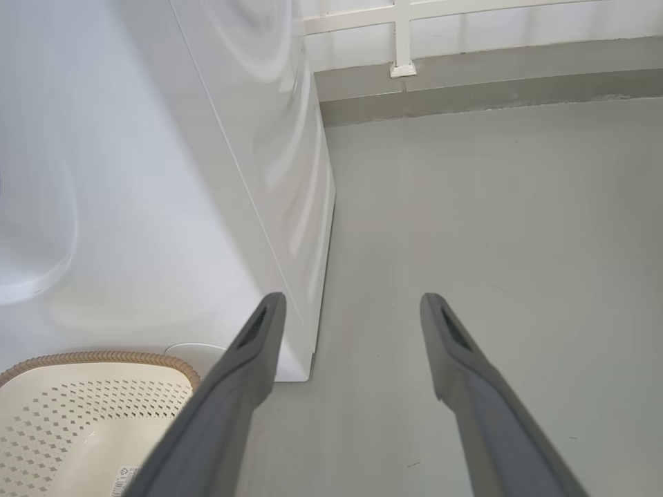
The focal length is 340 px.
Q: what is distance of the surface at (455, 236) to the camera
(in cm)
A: About 61.3 centimetres.
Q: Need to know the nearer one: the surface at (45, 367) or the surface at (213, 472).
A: The surface at (213, 472).
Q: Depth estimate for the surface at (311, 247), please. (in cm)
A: About 49.4 centimetres.
